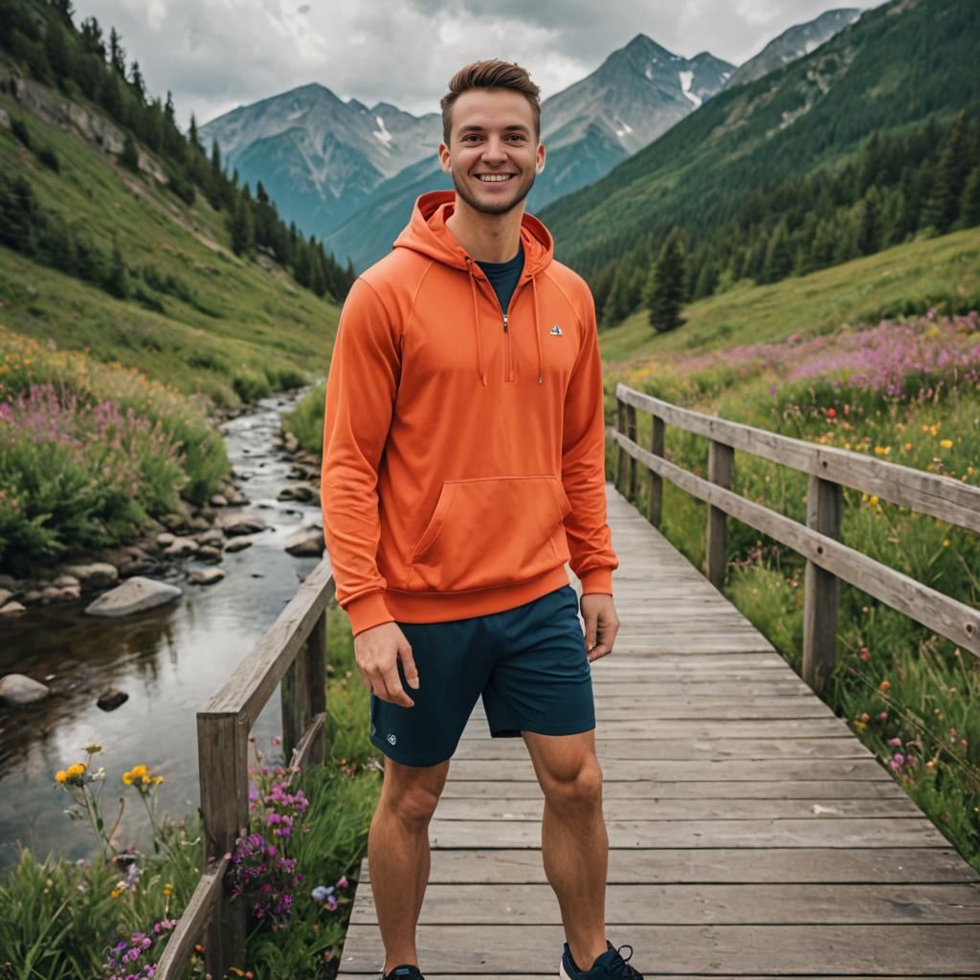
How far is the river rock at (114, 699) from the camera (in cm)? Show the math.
Edges: (99, 709), (124, 690)
Real size ≈ 24.0 cm
Size in the image = √((124 - 99)² + (709 - 690)²) = 31 px
Focal length ≈ 820 px
Distance = focal length × real size / size in the image = 820 × 24.0 / 31 = 634.8 cm
